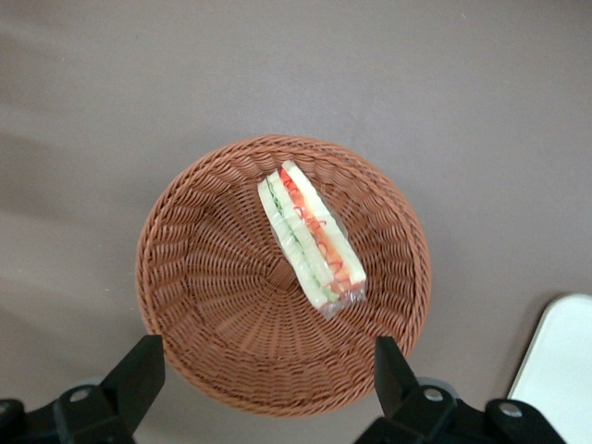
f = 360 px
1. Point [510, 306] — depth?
41.1cm
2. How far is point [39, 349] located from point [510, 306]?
56.0cm
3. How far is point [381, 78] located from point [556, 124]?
19.1cm
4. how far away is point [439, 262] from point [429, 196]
7.6cm
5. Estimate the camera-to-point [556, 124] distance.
37.4cm
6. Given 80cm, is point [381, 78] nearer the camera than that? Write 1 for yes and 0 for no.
1
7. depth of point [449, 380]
42.9cm
